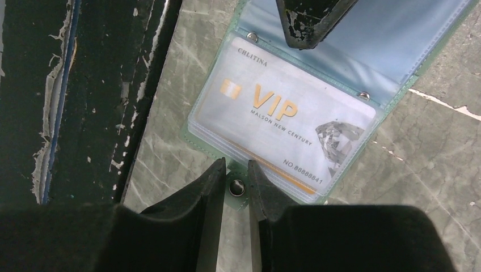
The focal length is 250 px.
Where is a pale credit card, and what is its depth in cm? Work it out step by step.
Pixel: (271, 110)
Edges: (207, 81), (349, 156)
Span in the image = √((349 − 207)² + (156 − 81)²) = 161 px
Real span ≈ 9.6 cm
Distance = focal length × real span ÷ span in the image = 250 × 9.6 ÷ 161 = 14.9 cm
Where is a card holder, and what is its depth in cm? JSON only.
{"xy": [292, 106], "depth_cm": 14.2}
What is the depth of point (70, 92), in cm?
18.3
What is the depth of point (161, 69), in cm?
16.4
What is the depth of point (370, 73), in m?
0.134
